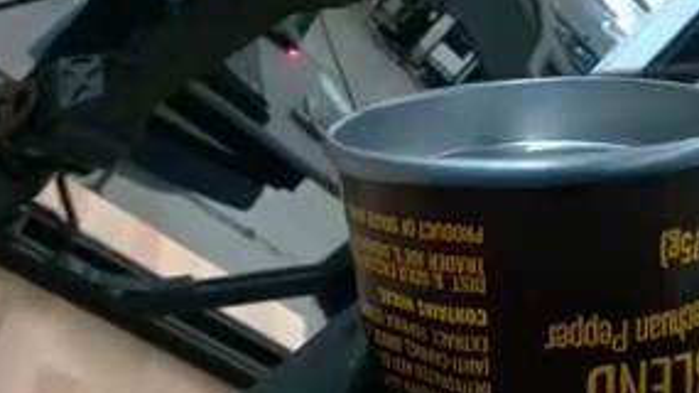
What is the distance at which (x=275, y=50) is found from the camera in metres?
1.496

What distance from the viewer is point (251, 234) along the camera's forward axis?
284.5cm

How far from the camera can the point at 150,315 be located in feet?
2.272

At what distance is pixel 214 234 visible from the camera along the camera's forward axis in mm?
2672

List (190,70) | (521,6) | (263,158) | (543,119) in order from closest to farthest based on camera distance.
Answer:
(543,119), (521,6), (190,70), (263,158)

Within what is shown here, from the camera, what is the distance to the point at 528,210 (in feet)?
0.225

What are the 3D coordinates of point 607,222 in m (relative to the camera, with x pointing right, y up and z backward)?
(0.023, -0.002, -0.068)

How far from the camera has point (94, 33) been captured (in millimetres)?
1084

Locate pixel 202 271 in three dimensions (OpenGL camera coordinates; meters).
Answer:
(-0.146, -0.076, -0.833)

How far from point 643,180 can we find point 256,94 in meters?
1.079

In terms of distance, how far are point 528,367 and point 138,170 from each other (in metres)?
1.848

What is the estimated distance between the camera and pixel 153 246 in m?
0.801

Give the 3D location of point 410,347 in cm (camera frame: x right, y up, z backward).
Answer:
(0.6, -1.5, -8.1)

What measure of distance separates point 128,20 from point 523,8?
2.557 feet

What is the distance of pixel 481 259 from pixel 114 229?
73.8 cm

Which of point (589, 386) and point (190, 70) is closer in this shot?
point (589, 386)

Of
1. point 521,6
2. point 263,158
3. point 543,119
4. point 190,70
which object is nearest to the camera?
point 543,119

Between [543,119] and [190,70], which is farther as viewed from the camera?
[190,70]

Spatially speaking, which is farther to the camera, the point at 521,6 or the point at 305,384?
the point at 521,6

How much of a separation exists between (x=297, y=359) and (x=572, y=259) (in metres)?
0.032

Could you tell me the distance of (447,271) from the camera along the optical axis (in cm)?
7.4

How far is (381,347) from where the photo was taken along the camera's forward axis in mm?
88

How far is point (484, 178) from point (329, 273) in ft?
2.085
